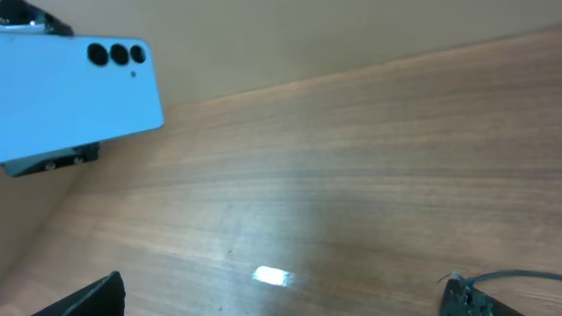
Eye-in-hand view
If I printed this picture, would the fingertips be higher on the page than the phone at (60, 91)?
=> no
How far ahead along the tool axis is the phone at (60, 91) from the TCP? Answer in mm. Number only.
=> 135
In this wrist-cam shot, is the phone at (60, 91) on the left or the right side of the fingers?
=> left
